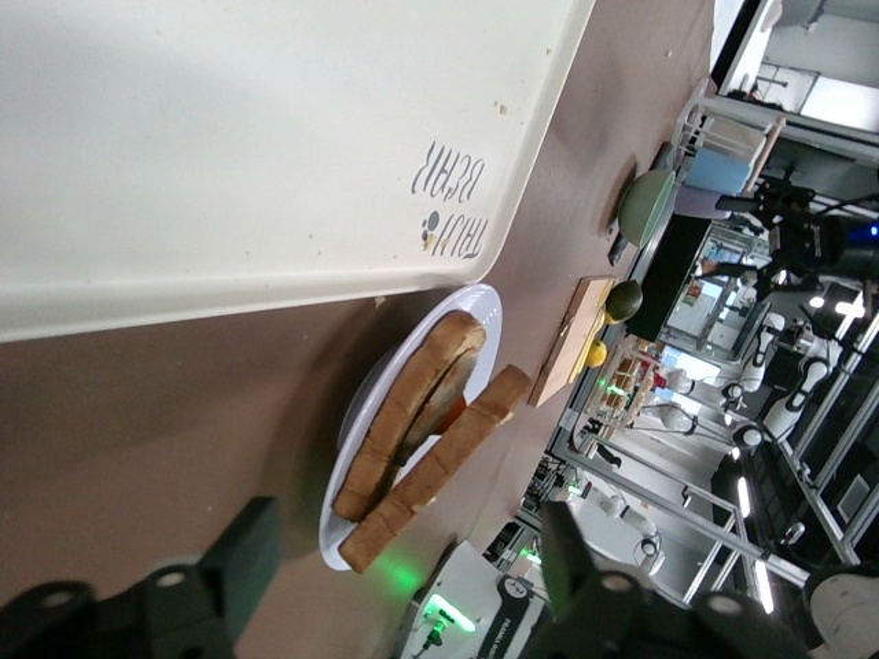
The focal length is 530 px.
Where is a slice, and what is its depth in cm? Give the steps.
Location: (504, 391)
Edge pixels: (349, 562), (524, 373)
Apparent size = √((524 - 349)² + (562 - 373)²) = 258 px
Actual size ≈ 13.8 cm
Depth = focal length × actual size / apparent size = 530 × 13.8 / 258 = 28.3 cm
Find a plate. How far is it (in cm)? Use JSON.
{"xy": [477, 298], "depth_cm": 35.9}
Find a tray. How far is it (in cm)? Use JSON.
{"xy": [221, 157], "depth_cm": 17.6}
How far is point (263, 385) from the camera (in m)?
0.250
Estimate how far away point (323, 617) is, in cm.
45.9
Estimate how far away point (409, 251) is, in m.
0.316
